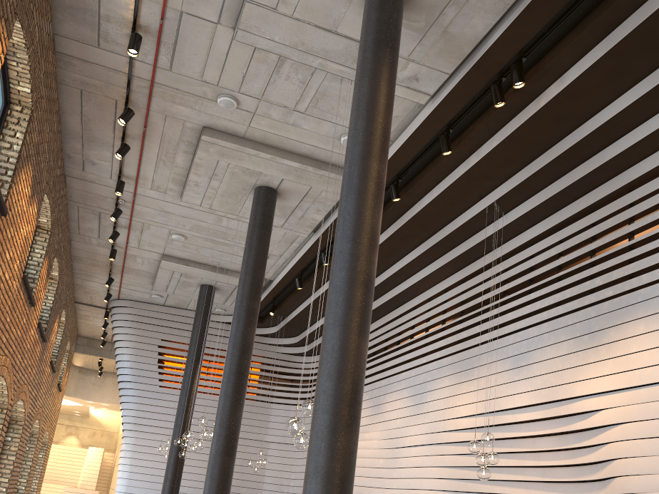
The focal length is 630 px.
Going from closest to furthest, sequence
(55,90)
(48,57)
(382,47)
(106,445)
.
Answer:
(382,47), (48,57), (55,90), (106,445)

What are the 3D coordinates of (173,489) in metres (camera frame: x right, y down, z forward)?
(-3.33, 5.16, 12.86)

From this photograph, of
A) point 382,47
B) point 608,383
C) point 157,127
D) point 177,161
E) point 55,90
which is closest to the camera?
point 382,47

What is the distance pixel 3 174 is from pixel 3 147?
318 millimetres

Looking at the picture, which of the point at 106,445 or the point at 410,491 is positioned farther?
the point at 106,445

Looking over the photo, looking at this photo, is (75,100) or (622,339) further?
(75,100)

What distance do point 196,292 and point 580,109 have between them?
10.5 metres

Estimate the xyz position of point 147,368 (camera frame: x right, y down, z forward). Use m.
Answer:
(-4.93, 3.29, 16.67)

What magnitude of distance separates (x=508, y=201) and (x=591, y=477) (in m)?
3.73

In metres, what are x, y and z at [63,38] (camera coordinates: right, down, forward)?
(-3.13, -2.43, 7.64)

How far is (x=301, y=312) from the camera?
1507 centimetres

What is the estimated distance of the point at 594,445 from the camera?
699cm

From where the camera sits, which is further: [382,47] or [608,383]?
[608,383]

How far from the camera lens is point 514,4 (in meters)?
6.44

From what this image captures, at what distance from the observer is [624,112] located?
269 inches

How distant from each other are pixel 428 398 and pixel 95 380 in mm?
21710

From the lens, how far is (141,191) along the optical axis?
1101 cm

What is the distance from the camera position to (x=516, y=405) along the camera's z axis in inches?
322

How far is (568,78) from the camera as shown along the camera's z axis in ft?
22.4

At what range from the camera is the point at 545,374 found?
7.79 meters

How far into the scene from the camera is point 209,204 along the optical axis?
35.7 ft

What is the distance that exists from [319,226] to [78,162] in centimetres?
429

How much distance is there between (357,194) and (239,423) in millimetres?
4683
